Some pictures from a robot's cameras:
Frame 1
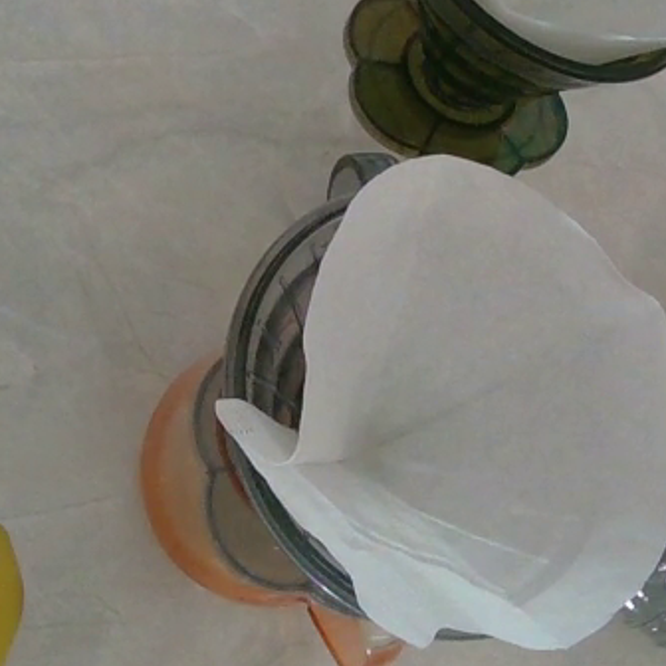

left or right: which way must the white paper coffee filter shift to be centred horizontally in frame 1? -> Left.
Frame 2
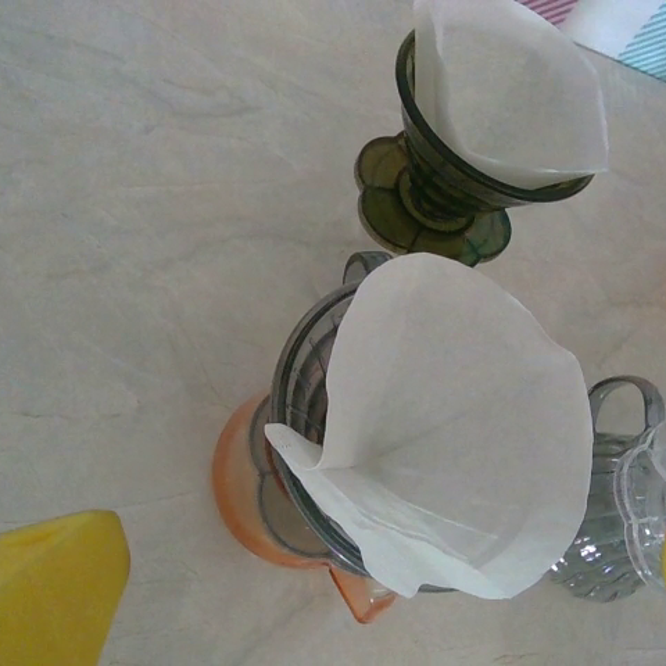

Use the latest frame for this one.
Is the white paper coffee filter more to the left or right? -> Right.
